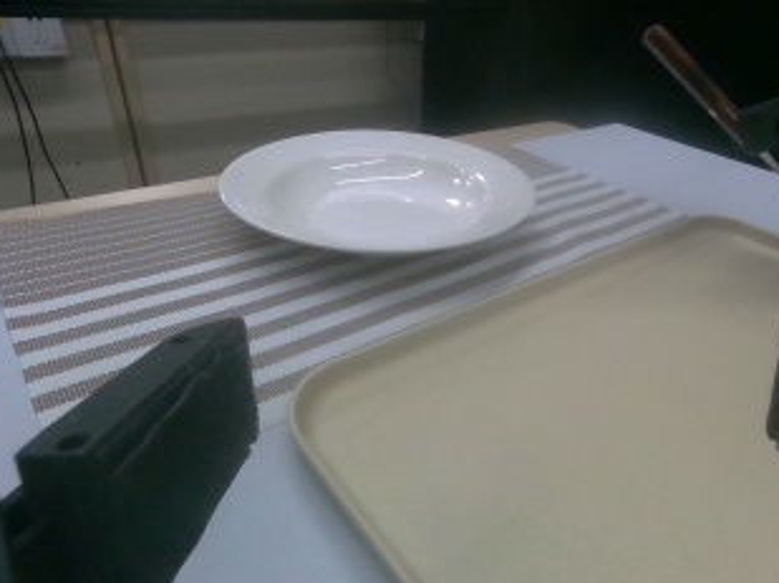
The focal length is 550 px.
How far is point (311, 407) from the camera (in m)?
0.232
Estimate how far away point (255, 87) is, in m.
1.468
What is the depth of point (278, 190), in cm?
38.3
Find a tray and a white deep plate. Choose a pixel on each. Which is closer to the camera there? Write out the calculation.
Tray: at (550, 465), depth ≈ 22.1 cm
White deep plate: at (376, 193), depth ≈ 42.4 cm
Compare the depths: 22.1 < 42.4
Answer: tray
